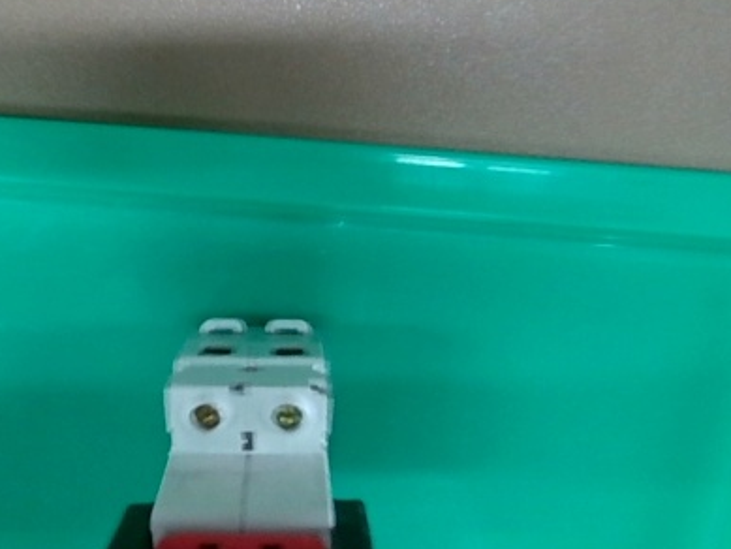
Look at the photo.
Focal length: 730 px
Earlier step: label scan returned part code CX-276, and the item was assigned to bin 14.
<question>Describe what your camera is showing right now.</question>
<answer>A white circuit breaker with a red part sits between black gripper fingers over a shiny green tray, with a greyish-brown surface beyond the tray's edge.</answer>
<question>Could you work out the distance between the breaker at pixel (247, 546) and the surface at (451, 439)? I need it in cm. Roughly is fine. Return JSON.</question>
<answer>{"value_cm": 9}</answer>
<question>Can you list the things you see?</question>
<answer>Circuit breaker, green tray, greyish-brown surface, black gripper fingers</answer>
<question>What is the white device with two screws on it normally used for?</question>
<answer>Cutting off electrical current during faults</answer>
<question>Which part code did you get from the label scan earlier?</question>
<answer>CX-276</answer>
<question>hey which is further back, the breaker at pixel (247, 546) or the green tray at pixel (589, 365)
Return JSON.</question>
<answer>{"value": "green tray"}</answer>
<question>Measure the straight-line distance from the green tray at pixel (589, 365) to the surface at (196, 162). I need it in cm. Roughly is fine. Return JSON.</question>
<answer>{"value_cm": 12}</answer>
